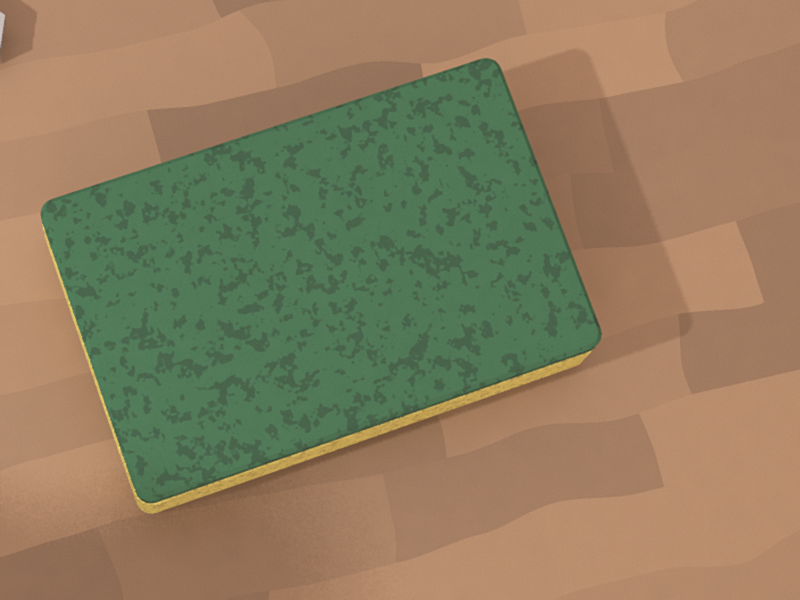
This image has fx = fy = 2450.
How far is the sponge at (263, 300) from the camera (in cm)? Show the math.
Real span ≈ 11.0 cm
Endpoints: (88, 361), (551, 201)
Apparent span = sqrt((551 - 88)^2 + (361 - 201)^2) = 490 px
Depth = focal length * real span / apparent span = 2450 * 11.0 / 490 = 55.0 cm
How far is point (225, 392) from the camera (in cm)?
53.9
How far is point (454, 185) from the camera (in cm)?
55.4
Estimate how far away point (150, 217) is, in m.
0.546
